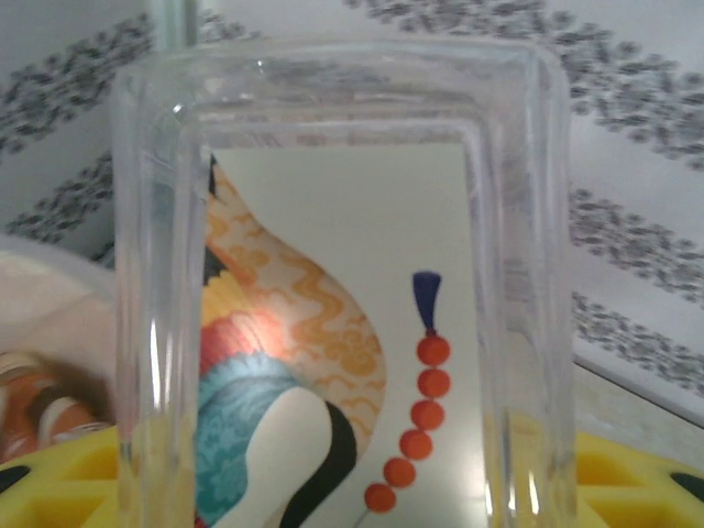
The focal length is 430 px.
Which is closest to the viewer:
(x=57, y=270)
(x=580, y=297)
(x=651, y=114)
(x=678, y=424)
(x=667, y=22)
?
(x=57, y=270)

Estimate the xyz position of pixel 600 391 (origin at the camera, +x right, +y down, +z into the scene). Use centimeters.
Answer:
(36.0, 17.4, 60.4)

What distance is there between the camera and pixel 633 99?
380mm

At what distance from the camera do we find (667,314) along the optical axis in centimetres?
52.4

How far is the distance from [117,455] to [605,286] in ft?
1.92

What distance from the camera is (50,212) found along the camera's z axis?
46.1 cm

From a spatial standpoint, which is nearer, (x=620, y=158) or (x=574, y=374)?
(x=620, y=158)

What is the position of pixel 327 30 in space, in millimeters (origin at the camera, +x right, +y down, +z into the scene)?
(-18, -243, 441)

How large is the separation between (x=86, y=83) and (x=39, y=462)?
466 mm

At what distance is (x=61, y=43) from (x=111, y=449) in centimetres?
43.5

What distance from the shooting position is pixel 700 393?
59.1cm

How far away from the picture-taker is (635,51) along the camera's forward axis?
35.6 centimetres

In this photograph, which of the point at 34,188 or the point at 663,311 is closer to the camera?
the point at 34,188

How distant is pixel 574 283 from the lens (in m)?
0.55

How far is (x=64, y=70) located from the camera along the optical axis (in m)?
0.39

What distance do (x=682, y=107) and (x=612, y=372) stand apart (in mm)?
399

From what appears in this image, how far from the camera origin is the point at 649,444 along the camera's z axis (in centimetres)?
57.4

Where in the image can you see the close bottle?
[330,275]
